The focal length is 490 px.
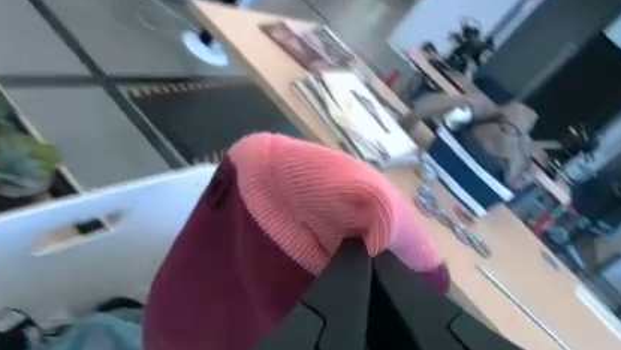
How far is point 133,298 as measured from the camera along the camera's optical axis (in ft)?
1.590

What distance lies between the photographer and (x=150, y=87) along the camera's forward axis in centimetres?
214.2

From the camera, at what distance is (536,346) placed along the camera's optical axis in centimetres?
95.2

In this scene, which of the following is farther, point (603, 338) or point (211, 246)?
point (603, 338)

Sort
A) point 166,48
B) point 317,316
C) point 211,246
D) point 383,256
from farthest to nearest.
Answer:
1. point 166,48
2. point 211,246
3. point 383,256
4. point 317,316

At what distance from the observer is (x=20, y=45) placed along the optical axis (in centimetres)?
183.7

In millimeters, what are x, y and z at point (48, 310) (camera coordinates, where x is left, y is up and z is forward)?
(216, -112, 396)

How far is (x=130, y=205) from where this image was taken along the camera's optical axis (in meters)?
0.394

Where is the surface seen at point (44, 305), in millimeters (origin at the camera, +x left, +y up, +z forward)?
(214, -106, 386)

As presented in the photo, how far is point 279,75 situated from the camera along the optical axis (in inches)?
44.95

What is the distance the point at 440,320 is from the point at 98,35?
241.9 cm

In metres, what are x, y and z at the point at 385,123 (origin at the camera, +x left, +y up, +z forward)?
(-0.184, 0.125, 1.186)

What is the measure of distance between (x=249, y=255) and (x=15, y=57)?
2.014m

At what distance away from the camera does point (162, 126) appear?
1999 millimetres

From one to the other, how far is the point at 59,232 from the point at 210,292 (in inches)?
11.77

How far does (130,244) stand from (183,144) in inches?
63.53

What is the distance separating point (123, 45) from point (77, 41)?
0.223 metres

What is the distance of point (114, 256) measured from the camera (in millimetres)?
420

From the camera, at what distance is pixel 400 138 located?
1.182 meters

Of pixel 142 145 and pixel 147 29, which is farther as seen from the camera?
pixel 147 29

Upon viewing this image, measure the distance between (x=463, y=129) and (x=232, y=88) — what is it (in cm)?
158.6

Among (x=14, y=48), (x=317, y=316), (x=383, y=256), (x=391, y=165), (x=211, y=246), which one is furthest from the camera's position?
(x=14, y=48)

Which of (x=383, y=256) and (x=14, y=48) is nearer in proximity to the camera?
(x=383, y=256)
